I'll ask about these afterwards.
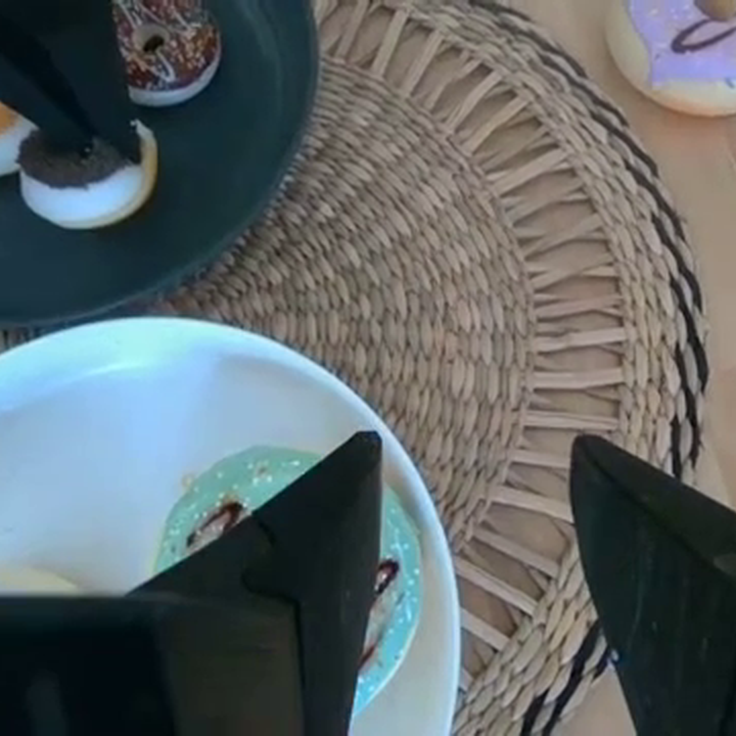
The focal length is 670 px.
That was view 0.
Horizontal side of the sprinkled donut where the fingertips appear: left
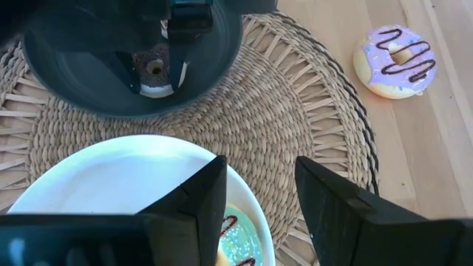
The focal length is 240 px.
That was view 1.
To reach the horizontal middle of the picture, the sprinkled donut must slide left.
